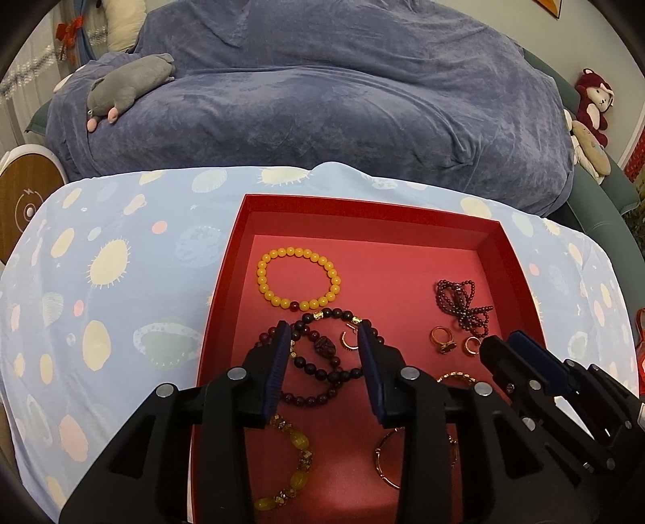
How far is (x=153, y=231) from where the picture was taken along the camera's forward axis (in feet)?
0.715

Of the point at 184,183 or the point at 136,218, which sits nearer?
the point at 136,218

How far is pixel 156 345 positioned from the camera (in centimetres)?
15.6

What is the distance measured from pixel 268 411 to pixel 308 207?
0.159m

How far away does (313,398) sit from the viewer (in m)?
0.146

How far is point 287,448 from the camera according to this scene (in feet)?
0.416

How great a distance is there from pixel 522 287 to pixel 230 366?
9.57 inches

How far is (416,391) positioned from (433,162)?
748 millimetres

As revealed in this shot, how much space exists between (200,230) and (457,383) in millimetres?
268

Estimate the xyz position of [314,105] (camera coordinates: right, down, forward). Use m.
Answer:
(-0.022, -0.422, 0.573)

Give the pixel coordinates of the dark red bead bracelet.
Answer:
(322, 362)

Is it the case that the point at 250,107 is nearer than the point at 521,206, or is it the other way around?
the point at 250,107

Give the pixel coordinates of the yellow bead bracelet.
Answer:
[298,278]

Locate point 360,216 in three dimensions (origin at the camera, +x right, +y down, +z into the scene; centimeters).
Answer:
(3.1, -3.8, 20.3)

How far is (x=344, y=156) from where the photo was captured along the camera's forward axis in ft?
2.148

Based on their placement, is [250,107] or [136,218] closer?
[136,218]

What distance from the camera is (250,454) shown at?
0.398 feet

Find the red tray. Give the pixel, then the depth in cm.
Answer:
(229, 259), 15.6 cm

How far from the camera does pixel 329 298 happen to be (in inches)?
7.44

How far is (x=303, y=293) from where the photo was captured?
0.194 metres
